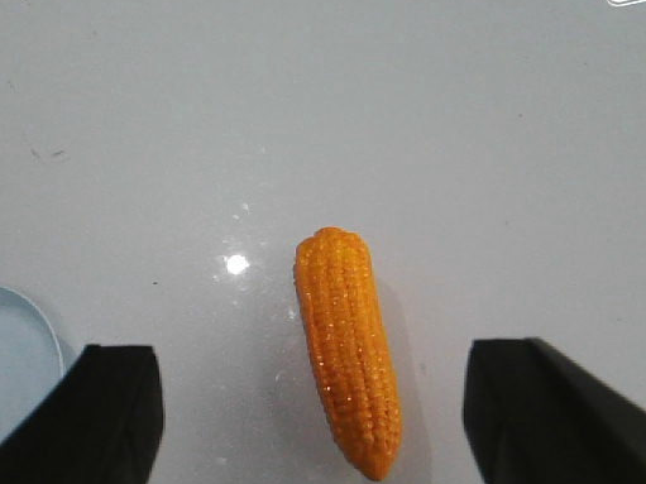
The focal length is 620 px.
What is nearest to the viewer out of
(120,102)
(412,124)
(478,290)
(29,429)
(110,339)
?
(29,429)

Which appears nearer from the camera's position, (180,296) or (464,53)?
(180,296)

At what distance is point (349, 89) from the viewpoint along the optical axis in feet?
1.531

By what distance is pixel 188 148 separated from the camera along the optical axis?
467 mm

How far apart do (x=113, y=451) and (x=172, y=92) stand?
451mm

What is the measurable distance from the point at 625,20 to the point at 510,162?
147mm

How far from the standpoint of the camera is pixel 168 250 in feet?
1.392

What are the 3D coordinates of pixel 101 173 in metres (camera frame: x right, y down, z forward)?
(-0.169, -0.052, 0.470)

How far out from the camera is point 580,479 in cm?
8.2

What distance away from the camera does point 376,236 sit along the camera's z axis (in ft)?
1.316

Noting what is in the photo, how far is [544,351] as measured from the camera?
105 mm

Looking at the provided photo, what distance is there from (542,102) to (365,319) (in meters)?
0.209

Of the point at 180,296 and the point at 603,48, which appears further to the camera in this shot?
the point at 603,48

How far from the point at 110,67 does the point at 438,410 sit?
39.0 centimetres

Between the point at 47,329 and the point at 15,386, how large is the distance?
0.039 meters

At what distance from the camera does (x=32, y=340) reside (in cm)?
40.8

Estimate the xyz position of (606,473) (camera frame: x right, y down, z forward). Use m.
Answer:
(0.035, 0.029, 0.080)

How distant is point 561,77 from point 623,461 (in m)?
0.405

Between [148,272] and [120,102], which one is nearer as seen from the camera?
[148,272]

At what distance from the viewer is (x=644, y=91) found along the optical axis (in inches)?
16.48

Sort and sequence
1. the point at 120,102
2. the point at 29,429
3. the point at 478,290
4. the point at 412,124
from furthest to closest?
1. the point at 120,102
2. the point at 412,124
3. the point at 478,290
4. the point at 29,429

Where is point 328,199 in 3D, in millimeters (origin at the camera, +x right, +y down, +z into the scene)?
(3, -29, 422)

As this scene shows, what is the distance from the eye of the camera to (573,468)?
0.275 feet
